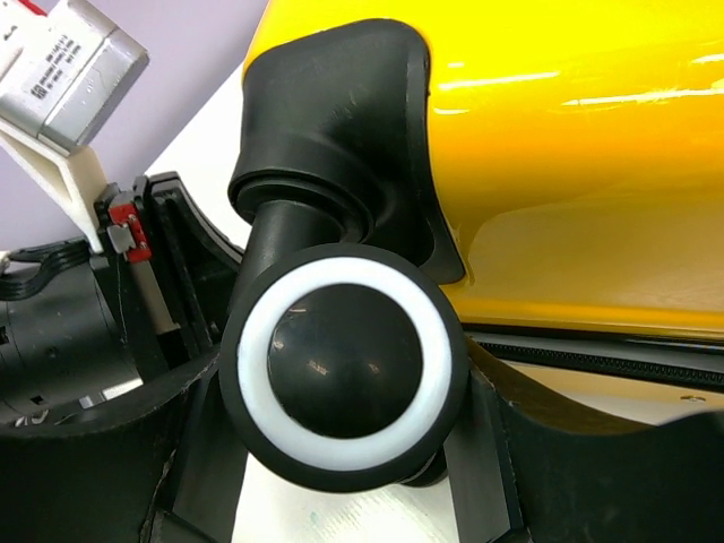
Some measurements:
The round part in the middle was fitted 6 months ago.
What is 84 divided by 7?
84 divided by 7 is 12.
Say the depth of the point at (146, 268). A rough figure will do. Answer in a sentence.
It's 174 millimeters away.
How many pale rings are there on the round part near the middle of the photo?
There is one pale ring.
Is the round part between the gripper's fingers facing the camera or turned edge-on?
It is facing the camera.
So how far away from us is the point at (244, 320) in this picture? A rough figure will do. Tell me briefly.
Depth: 103 millimeters.
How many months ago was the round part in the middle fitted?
It was fitted 6 months ago.
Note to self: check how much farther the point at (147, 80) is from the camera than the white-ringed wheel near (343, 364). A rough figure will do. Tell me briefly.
by 478 millimeters
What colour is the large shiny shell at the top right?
Bright yellow
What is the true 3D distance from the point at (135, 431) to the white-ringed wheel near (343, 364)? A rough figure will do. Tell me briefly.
~42 millimeters
